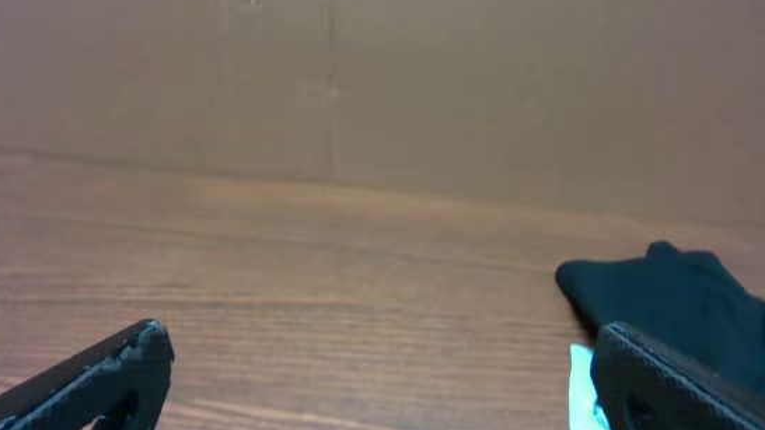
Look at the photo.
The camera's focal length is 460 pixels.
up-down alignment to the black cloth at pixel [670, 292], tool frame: Down 18.5 centimeters.
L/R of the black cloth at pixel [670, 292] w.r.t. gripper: Right.
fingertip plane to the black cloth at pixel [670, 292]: 25.1 centimeters.
